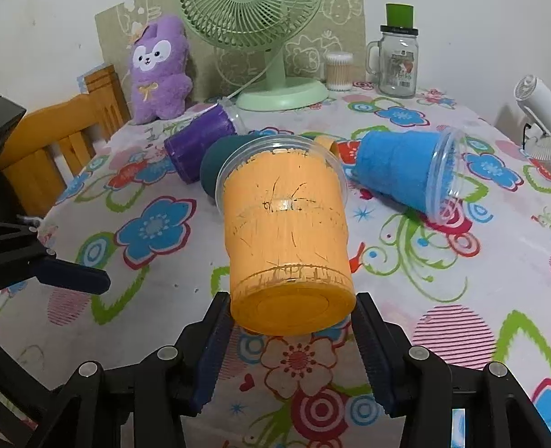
Along the viewing direction, how far away is the spot at pixel (x=277, y=221)? Use a full sentence. Answer: The distance between the camera and the spot at pixel (x=277, y=221) comes out to 0.111 m.
quick q: the spot at pixel (x=434, y=295) under 0.09 m from the cam? Answer: No.
What is the Euclidean distance between the spot at pixel (x=247, y=305) and the spot at pixel (x=434, y=295)? Use a full sentence. Answer: The vector from the spot at pixel (x=247, y=305) to the spot at pixel (x=434, y=295) has a length of 0.124 m.
I want to know how far the spot at pixel (x=247, y=305) is from the camera. Use a full sentence. Answer: The spot at pixel (x=247, y=305) lies at roughly 0.105 m from the camera.
